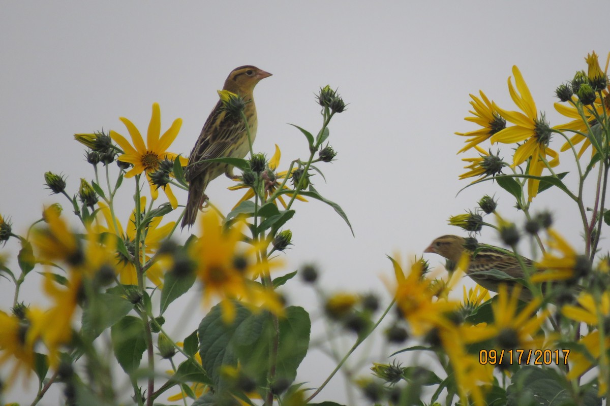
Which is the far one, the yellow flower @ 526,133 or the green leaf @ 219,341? the yellow flower
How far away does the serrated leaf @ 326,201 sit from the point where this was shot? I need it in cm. 86.8 centimetres
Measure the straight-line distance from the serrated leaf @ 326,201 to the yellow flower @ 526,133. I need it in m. 0.247 metres
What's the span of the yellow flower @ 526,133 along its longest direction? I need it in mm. 130 millimetres
